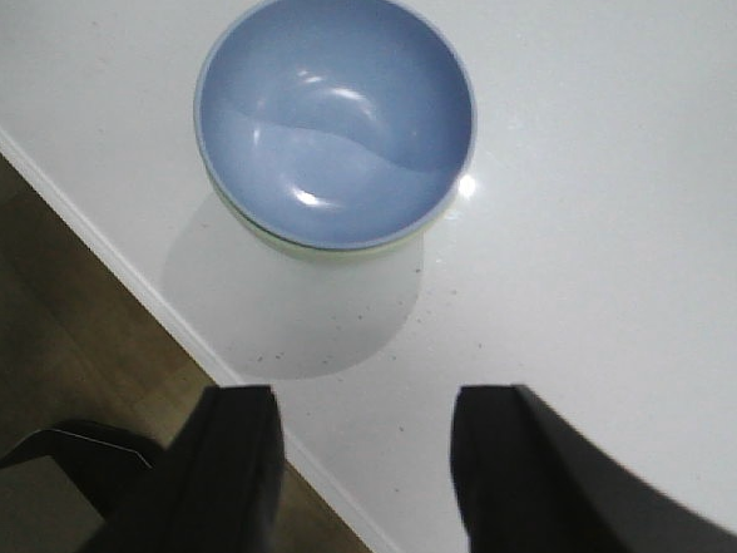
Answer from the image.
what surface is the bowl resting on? A white tabletop
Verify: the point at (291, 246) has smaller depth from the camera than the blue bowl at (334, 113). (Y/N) Y
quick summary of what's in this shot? A shiny blue bowl sits on a white tabletop near its edge, with two dark gripper fingers at the bottom and a brown floor visible at the lower left.
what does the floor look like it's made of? Wood or wood-look planks
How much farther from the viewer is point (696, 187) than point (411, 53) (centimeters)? The gap is 6.1 cm.
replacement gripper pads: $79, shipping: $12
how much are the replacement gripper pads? The replacement gripper pads cost $79.
